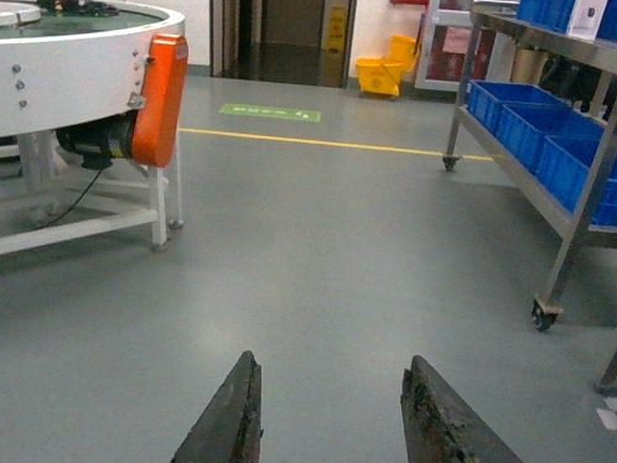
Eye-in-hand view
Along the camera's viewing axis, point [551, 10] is 6.9 feet out.
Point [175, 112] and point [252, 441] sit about 5.6 feet from each other.
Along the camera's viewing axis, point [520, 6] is 8.0 feet out.
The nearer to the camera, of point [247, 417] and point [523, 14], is point [247, 417].
